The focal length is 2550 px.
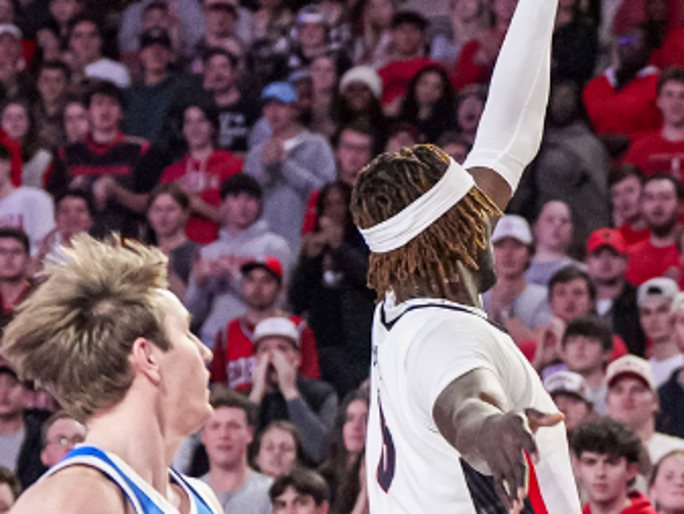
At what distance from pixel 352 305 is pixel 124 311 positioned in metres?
10.2

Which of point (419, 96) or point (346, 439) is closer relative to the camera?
point (346, 439)

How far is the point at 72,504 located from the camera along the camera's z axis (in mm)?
4800

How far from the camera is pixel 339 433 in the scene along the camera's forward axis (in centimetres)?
1345

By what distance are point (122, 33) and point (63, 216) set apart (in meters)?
3.48

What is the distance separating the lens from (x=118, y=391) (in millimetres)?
5082

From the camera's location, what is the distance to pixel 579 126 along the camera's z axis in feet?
52.4

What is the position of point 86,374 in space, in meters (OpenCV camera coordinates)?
(-0.50, 0.23, 5.09)

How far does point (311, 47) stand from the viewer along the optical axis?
18039 millimetres

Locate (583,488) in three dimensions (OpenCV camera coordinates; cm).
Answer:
(109, 105, 1155)

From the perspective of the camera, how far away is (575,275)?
45.1 feet

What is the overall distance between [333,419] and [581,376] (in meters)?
1.53

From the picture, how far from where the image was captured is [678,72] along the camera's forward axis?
15812 millimetres

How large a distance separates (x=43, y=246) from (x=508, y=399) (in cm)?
1101

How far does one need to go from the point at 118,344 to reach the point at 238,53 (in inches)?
506

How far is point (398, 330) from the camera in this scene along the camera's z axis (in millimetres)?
6183

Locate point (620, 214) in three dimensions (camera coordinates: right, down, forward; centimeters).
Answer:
(164, -25, 1500)

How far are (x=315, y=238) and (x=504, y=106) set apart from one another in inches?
348

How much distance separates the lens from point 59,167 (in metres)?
17.8

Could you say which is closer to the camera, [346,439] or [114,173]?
[346,439]
